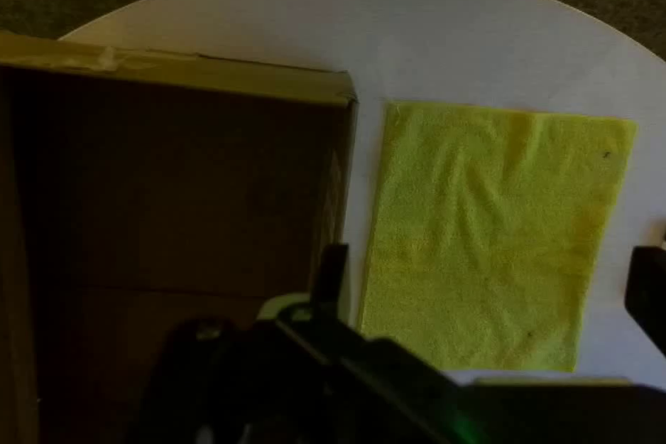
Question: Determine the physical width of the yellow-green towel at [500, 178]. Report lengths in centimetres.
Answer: 29.7

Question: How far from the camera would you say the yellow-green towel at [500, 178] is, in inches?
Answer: 25.5

